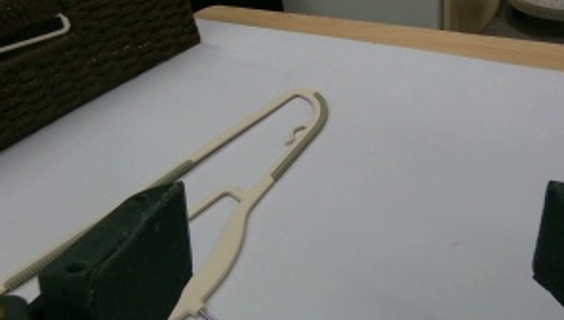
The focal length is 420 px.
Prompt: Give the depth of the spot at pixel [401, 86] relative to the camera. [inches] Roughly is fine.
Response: 15

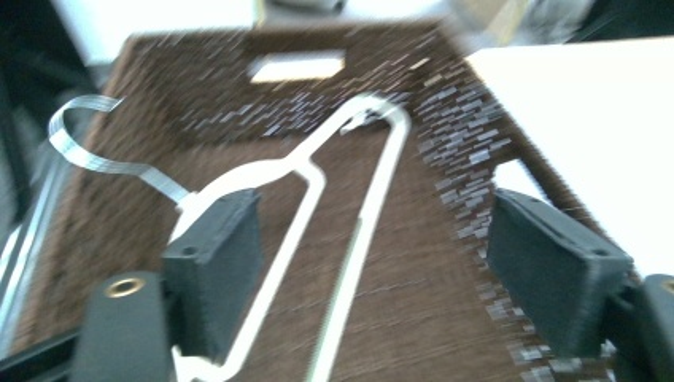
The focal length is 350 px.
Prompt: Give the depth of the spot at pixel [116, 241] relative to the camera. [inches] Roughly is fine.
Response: 8

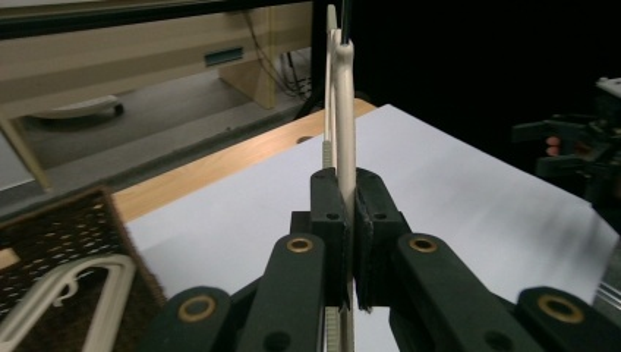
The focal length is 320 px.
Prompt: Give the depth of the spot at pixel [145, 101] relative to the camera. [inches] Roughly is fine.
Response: 74

